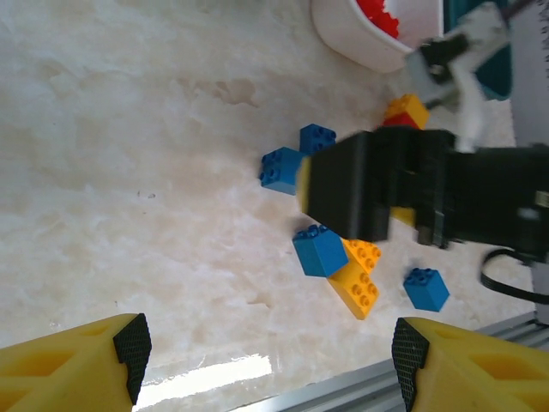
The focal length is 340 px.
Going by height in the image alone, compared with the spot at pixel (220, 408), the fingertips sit higher.
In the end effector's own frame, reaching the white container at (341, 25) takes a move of 7.3 centimeters right, 9.1 centimeters up and 33.0 centimeters forward.
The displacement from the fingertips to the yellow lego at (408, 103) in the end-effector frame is 16.5 centimeters right, 0.9 centimeters up and 35.1 centimeters forward.
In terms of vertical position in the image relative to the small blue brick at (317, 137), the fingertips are further down.
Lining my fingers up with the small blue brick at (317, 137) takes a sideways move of 4.6 centimeters right.
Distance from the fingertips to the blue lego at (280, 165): 21.2 centimeters.
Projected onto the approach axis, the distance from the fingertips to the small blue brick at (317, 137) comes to 26.3 centimeters.
